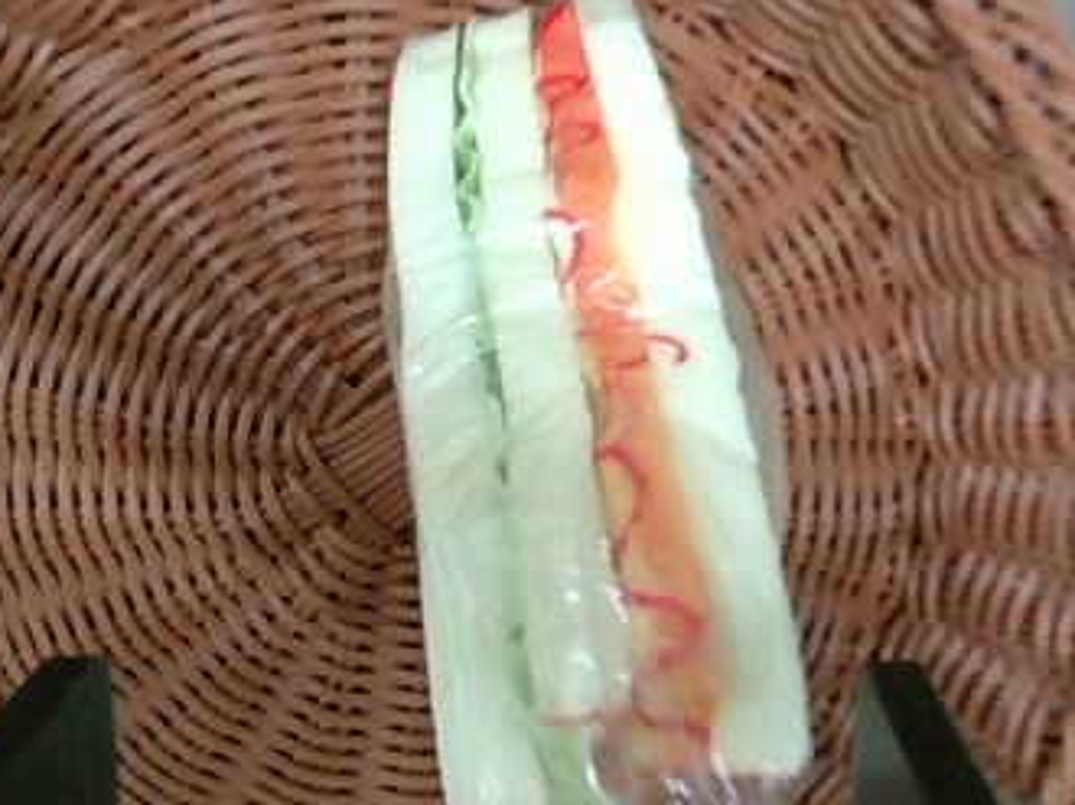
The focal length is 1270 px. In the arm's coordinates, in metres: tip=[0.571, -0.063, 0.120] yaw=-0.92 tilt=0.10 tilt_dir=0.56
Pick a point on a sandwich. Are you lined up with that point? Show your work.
Sandwich: pixel (578, 457)
Spot straight below the gripper: (495, 679)
Offset right in the picture ≈ 0.011 m
Offset up in the picture ≈ 0.027 m
Picture right, in the arm's axes = (cos(yaw), sin(yaw)) = (cos(-0.92), sin(-0.92)) = (0.606, -0.796)
Picture up, in the arm's axes = (-sin(yaw), cos(yaw)) = (0.796, 0.606)
Move = offset right * picture right + offset up * picture up = 0.011 * (0.606, -0.796) + 0.027 * (0.796, 0.606) = (0.028, 0.008) m
New position = tip + move = (0.571, -0.063) + (0.028, 0.008) = (0.599, -0.055) m
Distance to move = sqrt(0.028^2 + 0.008^2) = 0.029 m
Lined up (within 0.02 m)? 0.029 >= 0.02, so no
